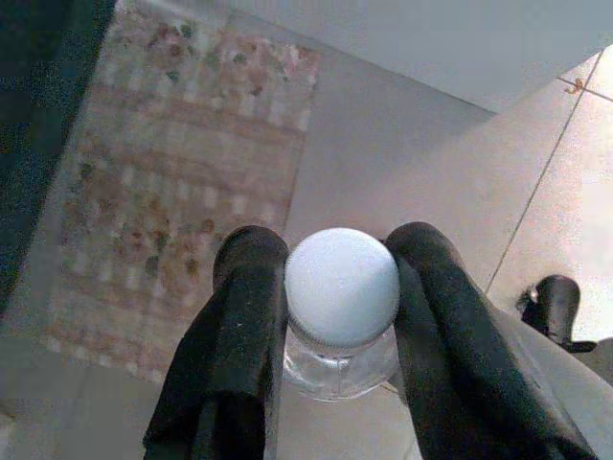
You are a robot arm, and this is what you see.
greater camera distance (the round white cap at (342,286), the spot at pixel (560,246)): the spot at pixel (560,246)
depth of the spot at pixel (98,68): 688 millimeters
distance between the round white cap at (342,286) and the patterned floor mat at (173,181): 669 millimeters
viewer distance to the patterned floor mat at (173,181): 695 millimeters
